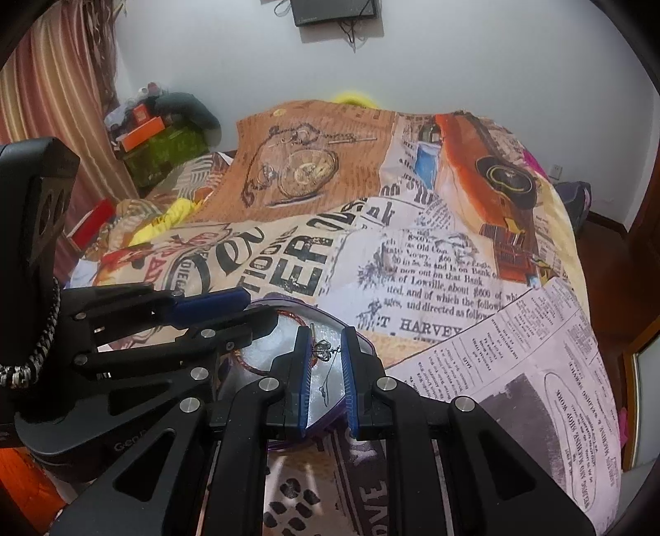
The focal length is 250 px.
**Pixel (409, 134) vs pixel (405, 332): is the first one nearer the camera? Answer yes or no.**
No.

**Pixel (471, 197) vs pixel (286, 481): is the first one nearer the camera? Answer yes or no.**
No.

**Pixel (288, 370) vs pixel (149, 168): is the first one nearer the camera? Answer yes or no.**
Yes.

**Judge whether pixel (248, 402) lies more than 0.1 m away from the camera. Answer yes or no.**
No.

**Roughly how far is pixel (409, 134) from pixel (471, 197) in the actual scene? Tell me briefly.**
About 0.270 m.

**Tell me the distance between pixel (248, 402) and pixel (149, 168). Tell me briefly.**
Close to 1.703 m.

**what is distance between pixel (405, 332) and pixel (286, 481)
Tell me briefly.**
0.131 m

